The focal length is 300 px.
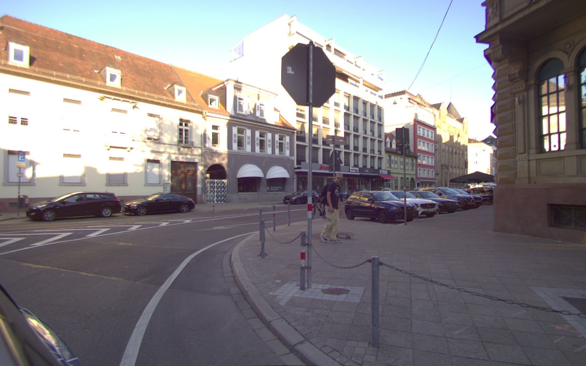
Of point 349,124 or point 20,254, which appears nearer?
point 20,254

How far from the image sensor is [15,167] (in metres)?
18.5

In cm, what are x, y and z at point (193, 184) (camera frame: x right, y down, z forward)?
(-845, 21, 2725)

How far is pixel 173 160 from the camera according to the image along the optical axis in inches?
1007

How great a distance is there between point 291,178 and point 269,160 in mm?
4157

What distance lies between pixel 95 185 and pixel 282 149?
20.7 metres

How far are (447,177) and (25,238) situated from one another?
83994mm

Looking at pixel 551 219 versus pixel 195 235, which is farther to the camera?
pixel 195 235

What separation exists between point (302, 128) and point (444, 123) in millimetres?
55927

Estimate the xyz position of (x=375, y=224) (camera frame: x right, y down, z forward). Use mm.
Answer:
(3533, 1660, 12388)

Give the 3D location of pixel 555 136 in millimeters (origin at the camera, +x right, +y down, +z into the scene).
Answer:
(6437, -1055, 7331)

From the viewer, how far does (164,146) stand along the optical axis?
25.1 meters

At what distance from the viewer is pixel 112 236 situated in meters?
10.6

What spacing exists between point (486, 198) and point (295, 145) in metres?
20.3

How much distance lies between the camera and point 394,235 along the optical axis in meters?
8.49

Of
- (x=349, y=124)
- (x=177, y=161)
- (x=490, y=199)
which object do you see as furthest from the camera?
(x=349, y=124)

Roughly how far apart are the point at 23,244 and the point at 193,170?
18.9m

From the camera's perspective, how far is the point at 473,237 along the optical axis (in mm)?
7852

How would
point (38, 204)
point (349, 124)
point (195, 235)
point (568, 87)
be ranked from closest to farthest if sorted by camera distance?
point (568, 87)
point (195, 235)
point (38, 204)
point (349, 124)

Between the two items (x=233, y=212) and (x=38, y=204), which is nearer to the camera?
(x=38, y=204)

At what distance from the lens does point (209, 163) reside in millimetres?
28114

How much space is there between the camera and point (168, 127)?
25.4 metres

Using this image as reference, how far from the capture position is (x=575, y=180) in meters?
6.79
